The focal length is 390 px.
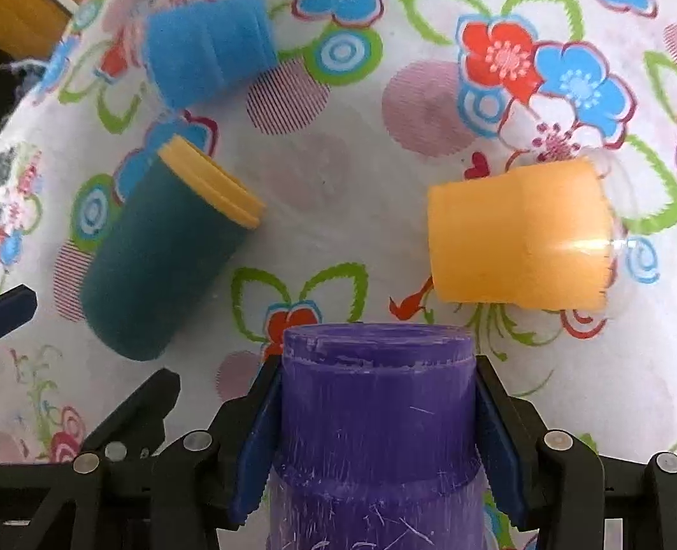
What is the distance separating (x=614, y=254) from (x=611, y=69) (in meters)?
0.127

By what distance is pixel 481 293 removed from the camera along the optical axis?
0.154m

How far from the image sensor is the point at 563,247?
0.125 meters

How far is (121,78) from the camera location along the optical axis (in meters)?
0.257

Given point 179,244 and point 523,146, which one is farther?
point 523,146

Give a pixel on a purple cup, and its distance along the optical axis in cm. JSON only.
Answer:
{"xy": [376, 459], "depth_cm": 8.0}

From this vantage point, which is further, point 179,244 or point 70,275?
point 70,275

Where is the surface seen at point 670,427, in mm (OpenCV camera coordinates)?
(193, 94, 157)

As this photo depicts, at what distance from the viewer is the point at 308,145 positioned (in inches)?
8.49

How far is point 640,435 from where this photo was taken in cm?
16.1

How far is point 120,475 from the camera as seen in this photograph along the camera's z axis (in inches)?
2.81

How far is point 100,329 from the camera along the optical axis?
0.575 feet

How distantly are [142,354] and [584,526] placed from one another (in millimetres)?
201

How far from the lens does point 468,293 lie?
0.518 feet

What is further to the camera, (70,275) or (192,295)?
(70,275)

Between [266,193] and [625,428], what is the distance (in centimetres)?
24.7

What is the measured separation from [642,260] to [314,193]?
19.0 centimetres

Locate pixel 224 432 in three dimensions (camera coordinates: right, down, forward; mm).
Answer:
(-26, 35, 81)
